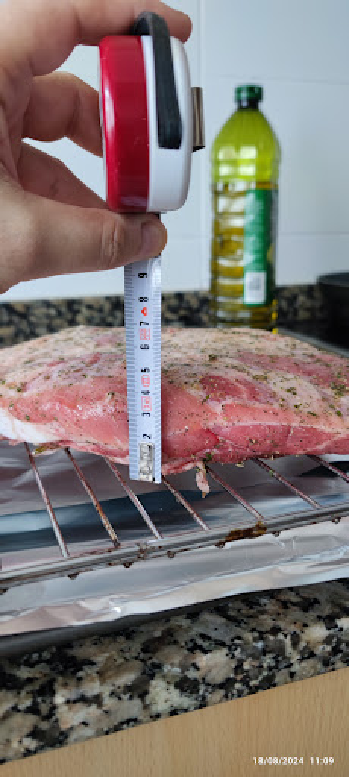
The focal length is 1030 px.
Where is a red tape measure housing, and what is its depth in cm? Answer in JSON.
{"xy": [125, 123], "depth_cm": 45.0}
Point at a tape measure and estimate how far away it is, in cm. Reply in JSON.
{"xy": [146, 185], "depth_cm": 46.3}
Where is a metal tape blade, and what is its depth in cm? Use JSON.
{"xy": [143, 368], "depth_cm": 52.6}
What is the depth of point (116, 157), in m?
0.455
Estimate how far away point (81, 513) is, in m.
0.555
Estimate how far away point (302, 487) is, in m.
0.588
